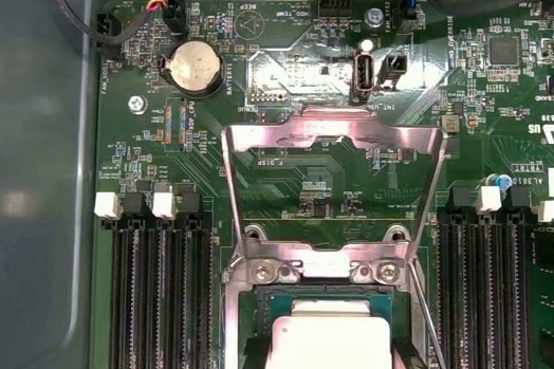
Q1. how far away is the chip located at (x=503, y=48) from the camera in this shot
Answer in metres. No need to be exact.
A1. Roughly 0.17 meters.

